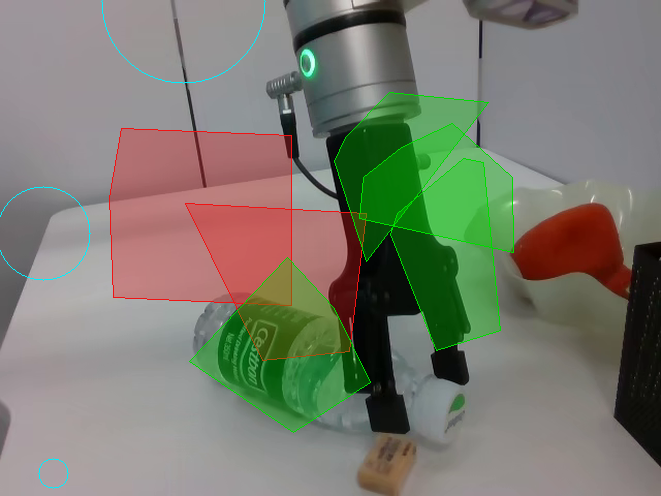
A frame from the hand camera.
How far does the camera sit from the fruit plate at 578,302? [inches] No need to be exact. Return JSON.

{"result_in": 17}

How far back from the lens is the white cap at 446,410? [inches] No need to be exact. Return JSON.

{"result_in": 13}

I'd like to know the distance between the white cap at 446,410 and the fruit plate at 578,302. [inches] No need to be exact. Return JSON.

{"result_in": 6}

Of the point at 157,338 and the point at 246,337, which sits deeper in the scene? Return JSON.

{"result": "point at 157,338"}

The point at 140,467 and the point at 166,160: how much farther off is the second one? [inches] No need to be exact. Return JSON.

{"result_in": 19}

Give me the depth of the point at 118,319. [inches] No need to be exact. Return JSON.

{"result_in": 21}

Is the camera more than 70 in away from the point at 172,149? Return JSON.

{"result": false}

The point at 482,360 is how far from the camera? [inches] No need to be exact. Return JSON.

{"result_in": 17}

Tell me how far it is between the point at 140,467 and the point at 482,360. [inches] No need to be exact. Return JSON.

{"result_in": 9}

